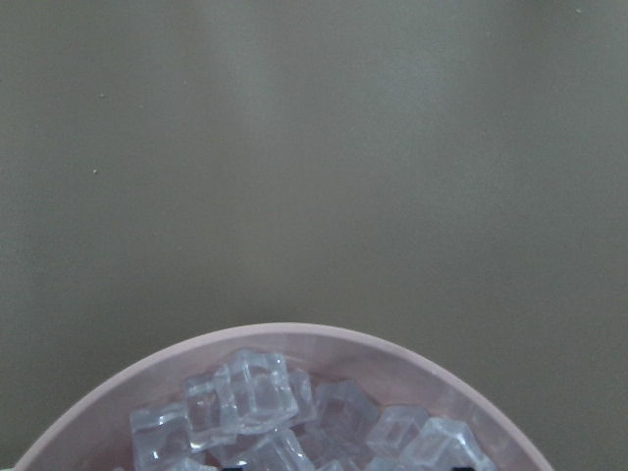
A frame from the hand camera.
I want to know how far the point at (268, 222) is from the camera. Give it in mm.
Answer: About 277 mm
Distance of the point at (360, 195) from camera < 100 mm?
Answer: No
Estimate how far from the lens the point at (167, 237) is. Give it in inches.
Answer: About 10.8 in
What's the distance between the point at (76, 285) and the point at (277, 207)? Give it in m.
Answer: About 0.125 m
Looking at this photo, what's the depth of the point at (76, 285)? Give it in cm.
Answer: About 26.4 cm
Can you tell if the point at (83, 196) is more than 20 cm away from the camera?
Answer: Yes
